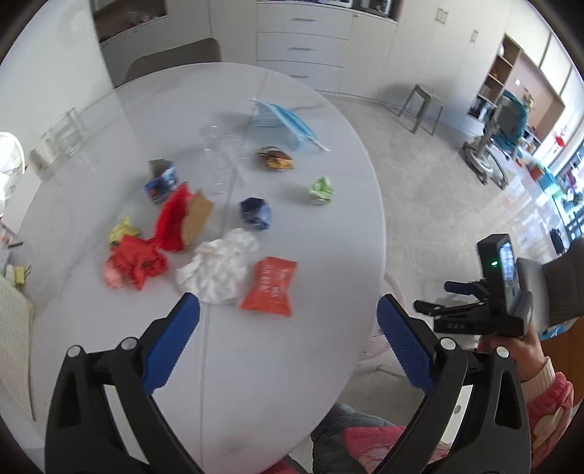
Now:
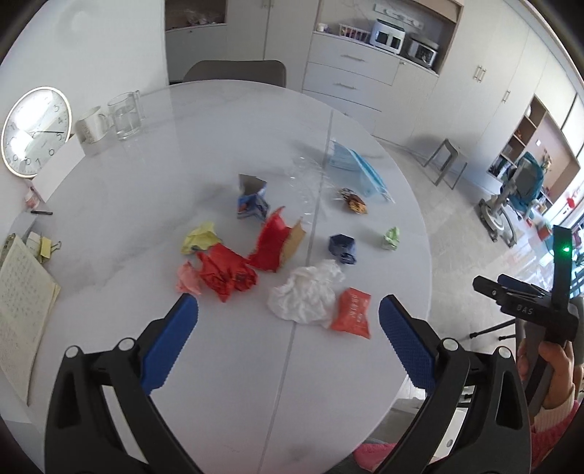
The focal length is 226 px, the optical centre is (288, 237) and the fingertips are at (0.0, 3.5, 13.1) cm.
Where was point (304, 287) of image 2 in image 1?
[210, 264]
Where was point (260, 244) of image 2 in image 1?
[161, 226]
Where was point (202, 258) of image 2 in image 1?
[113, 252]
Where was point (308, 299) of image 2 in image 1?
[216, 276]
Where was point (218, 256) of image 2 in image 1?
[127, 247]
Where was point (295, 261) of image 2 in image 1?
[206, 236]
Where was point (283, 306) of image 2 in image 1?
[192, 288]
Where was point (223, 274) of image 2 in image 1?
[131, 263]
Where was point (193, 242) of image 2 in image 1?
[115, 237]
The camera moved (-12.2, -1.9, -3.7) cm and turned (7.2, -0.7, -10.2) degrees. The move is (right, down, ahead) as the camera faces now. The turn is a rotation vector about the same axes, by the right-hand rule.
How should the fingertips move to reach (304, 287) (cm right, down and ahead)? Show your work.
Same point in image 1: (210, 264)
Lens distortion: small
Without the rotation = (210, 264) rotated by (-7.2, 0.7, 10.2) degrees = (205, 279)
Shift in x = 205 - 304 = -99 px
Pixels from centre = 205 - 288 = -83 px
Depth = (focal length * move right - pixels from centre * move ahead) / shift = (226 * (-12.2) - (-83) * (-3.7)) / (-99) = (-2757.2 - 307.1) / (-99) = -3064.3 / (-99) = 31.0 cm
Right of the camera: about 2.3 cm
Down from the camera: about 7.0 cm
Offset = (right, down, depth) - fingertips = (2.3, 7.0, 31.0) - (0.0, 3.5, 13.1) = (2.3, 3.5, 17.9) cm
Between the fingers? no
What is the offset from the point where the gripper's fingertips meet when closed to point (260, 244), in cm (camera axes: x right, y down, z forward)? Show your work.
Same point in image 1: (161, 226)
Lens distortion: too large to triangulate
Depth: about 30.5 cm
Right of the camera = (x - centre x) * depth / focal length = (260 - 288) * 30.5 / 226 = -3.8 cm
Down from the camera = (y - centre y) * depth / focal length = (244 - 237) * 30.5 / 226 = 0.9 cm
Offset = (right, down, depth) - fingertips = (-3.8, 0.9, 30.5) - (0.0, 3.5, 13.1) = (-3.8, -2.6, 17.4) cm
Between the fingers? no
